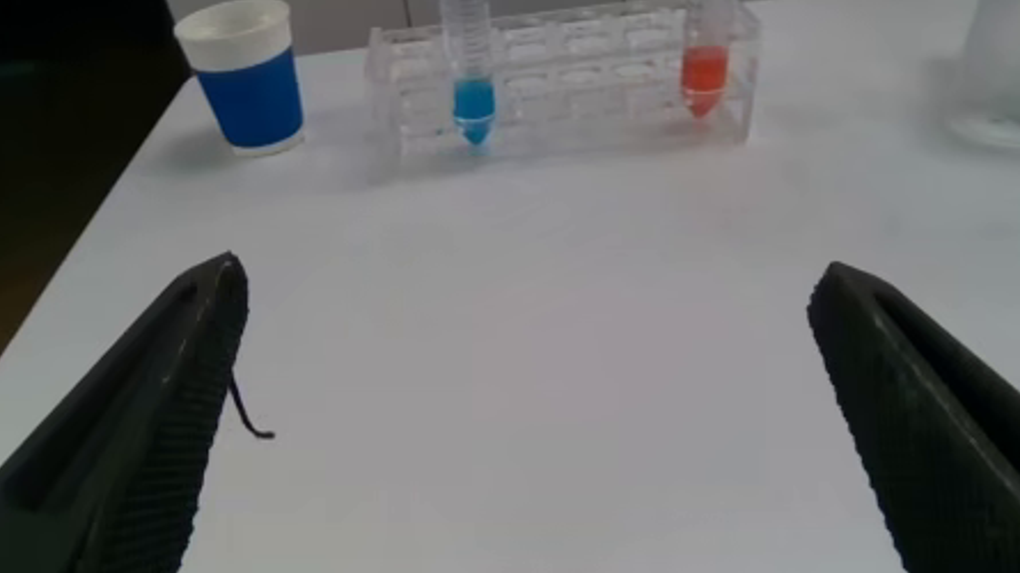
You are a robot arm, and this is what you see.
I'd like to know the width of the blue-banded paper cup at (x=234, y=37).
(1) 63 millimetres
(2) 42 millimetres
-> 1
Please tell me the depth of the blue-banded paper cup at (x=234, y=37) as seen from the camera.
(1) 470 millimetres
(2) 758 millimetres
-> 1
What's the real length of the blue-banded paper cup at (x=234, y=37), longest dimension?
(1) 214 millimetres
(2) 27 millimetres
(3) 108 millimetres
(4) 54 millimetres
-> 3
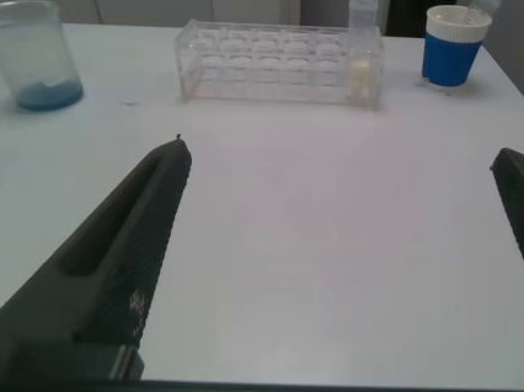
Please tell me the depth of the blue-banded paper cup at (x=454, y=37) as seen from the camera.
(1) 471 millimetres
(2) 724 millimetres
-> 1
